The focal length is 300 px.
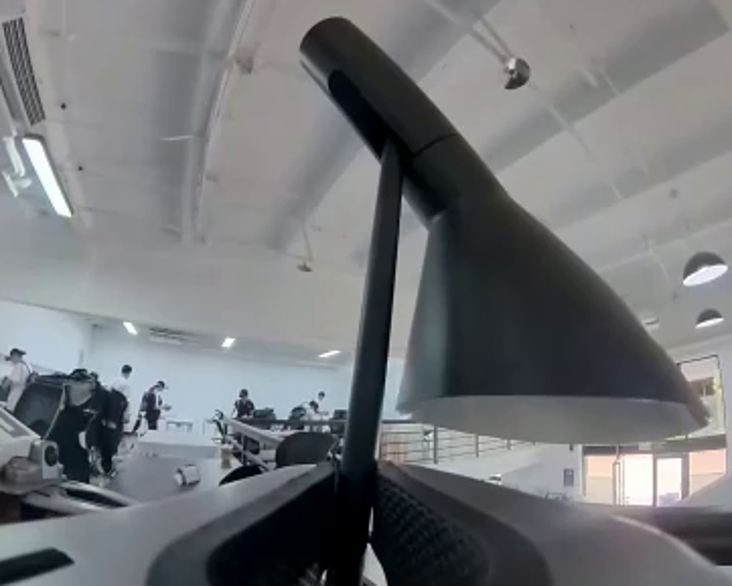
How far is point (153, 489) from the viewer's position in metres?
1.149

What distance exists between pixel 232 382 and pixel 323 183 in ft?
12.527

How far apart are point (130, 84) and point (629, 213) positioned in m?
5.881

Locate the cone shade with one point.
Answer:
(514, 317)

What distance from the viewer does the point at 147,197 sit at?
10.892 ft

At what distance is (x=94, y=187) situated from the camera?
9.619 ft

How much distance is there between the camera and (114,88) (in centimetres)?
193.7

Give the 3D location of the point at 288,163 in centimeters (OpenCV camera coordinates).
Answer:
(-85.4, -147.0, 328.4)

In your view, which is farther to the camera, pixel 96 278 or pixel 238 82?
pixel 96 278

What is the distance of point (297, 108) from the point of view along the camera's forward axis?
2.617 meters

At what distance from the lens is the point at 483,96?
8.378 feet

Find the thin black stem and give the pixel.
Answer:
(357, 416)

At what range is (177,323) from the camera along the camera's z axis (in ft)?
13.035

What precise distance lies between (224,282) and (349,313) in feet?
7.007

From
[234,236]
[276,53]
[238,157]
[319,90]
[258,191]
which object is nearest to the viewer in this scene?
[276,53]

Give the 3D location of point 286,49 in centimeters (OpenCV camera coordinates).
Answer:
(-60.1, -193.1, 205.6)

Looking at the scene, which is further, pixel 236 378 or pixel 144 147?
pixel 236 378

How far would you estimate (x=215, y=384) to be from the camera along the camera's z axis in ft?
16.394

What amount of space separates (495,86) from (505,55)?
1.073 metres
